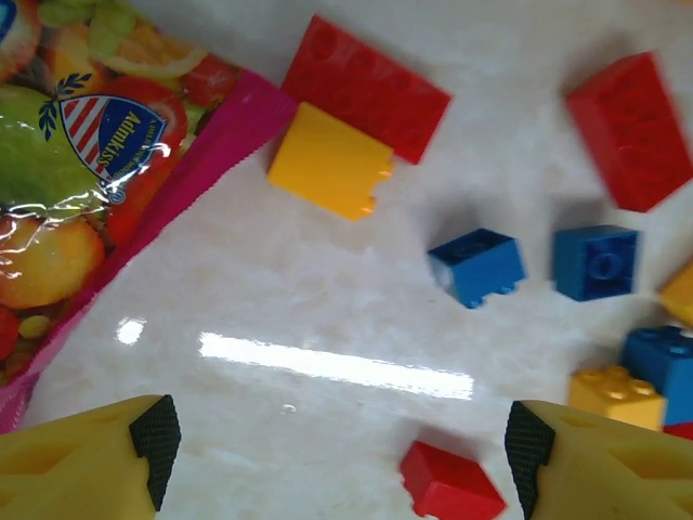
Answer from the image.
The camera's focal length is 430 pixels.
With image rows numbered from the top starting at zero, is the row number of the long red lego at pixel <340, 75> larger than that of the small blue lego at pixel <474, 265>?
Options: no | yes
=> no
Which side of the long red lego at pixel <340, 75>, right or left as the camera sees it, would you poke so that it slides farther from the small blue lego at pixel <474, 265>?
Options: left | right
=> right
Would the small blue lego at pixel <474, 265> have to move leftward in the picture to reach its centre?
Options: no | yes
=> yes
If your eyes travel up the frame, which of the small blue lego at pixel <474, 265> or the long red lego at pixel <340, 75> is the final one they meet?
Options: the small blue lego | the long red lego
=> the long red lego
